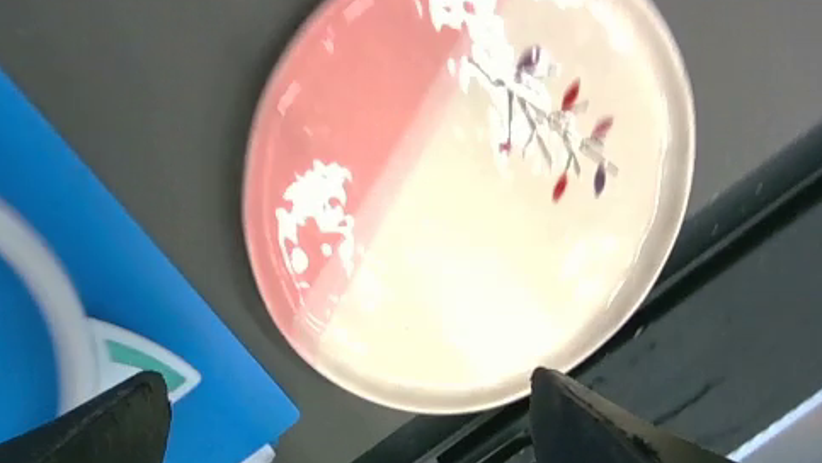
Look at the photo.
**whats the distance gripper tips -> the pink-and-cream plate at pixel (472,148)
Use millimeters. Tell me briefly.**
The pink-and-cream plate at pixel (472,148) is located 171 mm from the end effector's fingertips.

